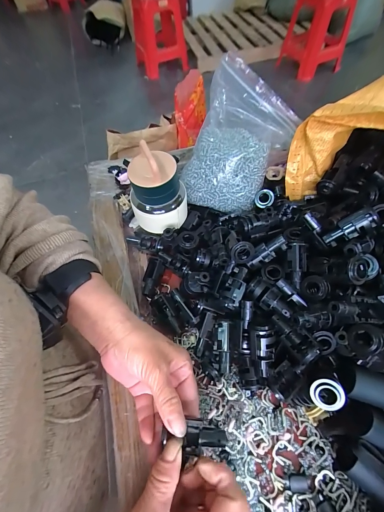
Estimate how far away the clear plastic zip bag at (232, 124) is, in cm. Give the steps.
Edge pixels: (242, 59), (195, 205)
True size ≈ 22.2 cm
Apparent size = √((242 - 195)² + (205 - 59)²) = 153 px
Focal length ≈ 240 px
Distance from the camera = focal length × true size / apparent size = 240 × 22.2 / 153 = 34.8 cm
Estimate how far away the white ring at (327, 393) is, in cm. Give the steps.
Edge pixels: (309, 395), (345, 395)
True size ≈ 3.2 cm
Apparent size = 345 - 309 = 36 px
Distance from the camera = focal length × true size / apparent size = 240 × 3.2 / 36 = 21.3 cm
